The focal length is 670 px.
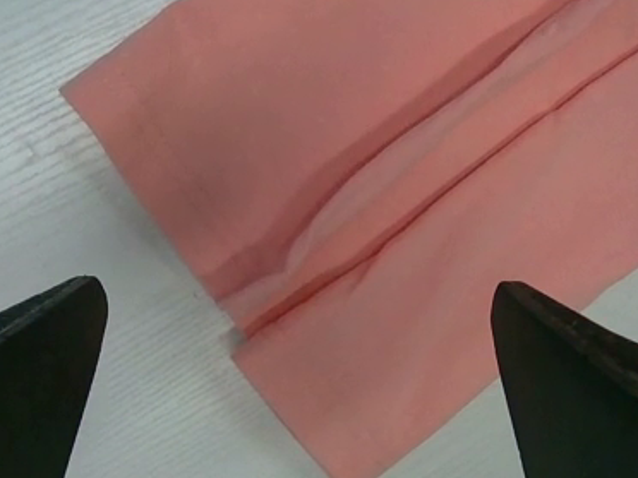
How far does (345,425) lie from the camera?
1.020 ft

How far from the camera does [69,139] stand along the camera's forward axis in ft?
0.881

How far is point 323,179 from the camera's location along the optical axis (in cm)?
29.3

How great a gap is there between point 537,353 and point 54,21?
0.744ft

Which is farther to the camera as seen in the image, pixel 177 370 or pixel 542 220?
pixel 542 220

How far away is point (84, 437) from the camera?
0.290 metres

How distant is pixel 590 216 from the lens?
326 millimetres

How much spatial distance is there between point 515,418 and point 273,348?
0.556 feet

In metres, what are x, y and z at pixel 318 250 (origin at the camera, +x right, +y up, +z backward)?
(0.000, -0.005, -0.298)

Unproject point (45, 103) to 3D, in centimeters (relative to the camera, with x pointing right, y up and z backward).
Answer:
(-10.9, 5.4, -26.4)

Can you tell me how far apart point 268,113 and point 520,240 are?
134mm

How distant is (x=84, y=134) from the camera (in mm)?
270

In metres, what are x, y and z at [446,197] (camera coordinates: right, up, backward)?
(0.058, 0.019, -0.306)

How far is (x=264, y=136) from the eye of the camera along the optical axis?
11.22 inches

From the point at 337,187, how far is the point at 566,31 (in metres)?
0.132

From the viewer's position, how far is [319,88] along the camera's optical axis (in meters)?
0.287

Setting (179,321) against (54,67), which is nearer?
(54,67)

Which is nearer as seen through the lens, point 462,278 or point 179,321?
point 179,321

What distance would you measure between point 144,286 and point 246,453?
9.0 cm

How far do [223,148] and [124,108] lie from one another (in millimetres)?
43

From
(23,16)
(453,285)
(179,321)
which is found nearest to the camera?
(23,16)

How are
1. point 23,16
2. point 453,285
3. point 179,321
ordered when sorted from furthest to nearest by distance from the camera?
1. point 453,285
2. point 179,321
3. point 23,16

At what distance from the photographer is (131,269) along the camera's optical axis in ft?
0.927
